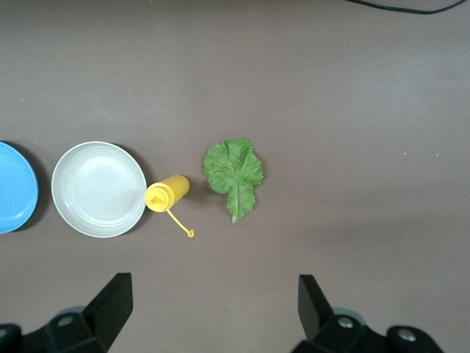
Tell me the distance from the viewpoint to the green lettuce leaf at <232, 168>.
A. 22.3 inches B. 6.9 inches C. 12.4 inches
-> A
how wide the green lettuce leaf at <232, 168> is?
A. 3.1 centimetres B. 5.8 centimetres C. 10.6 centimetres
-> C
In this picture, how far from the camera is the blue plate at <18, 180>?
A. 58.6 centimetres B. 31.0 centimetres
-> A
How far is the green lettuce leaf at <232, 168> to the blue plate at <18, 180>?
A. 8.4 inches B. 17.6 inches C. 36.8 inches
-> B
